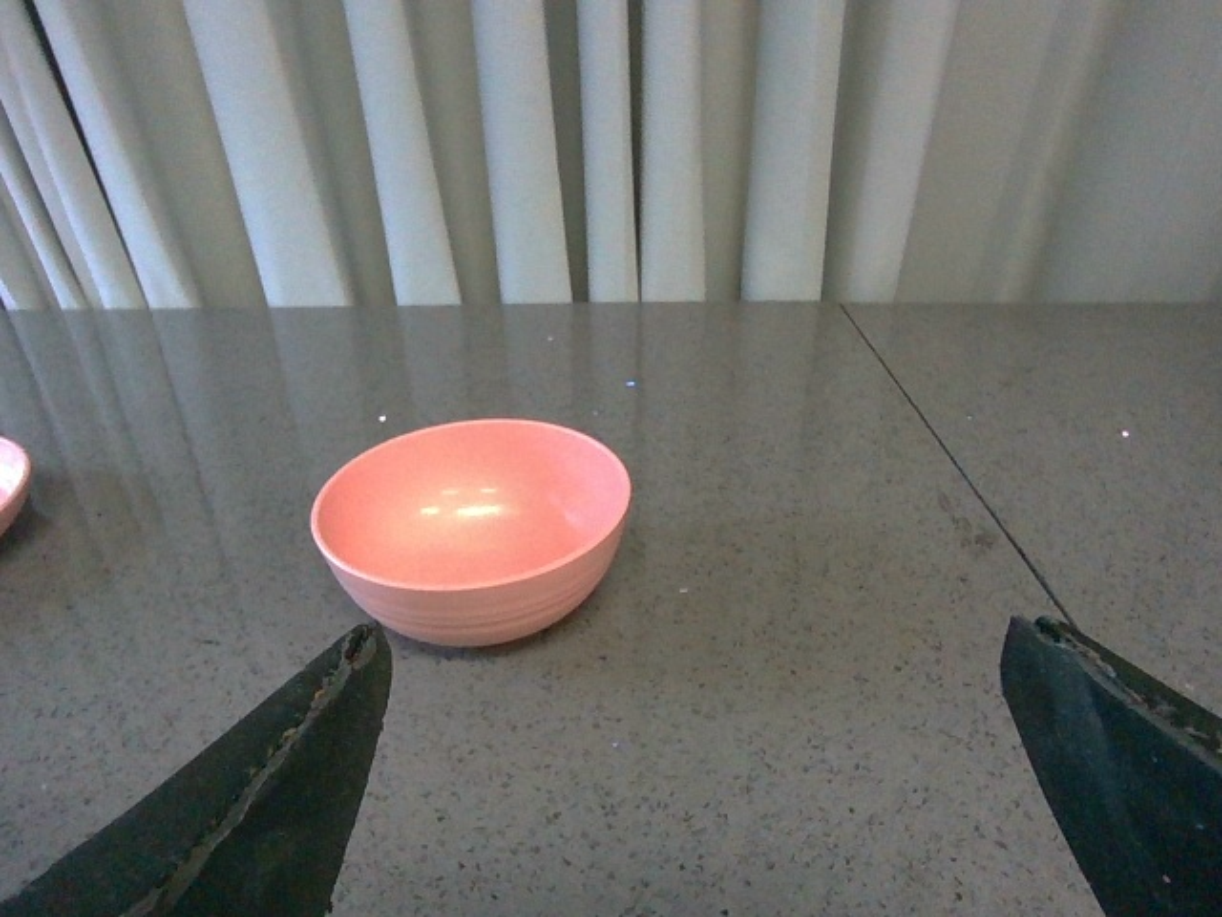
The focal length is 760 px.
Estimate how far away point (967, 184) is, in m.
0.69
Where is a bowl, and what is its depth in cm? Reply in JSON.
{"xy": [474, 526], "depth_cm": 40.1}
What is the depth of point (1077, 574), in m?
0.37
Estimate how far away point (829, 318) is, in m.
0.68
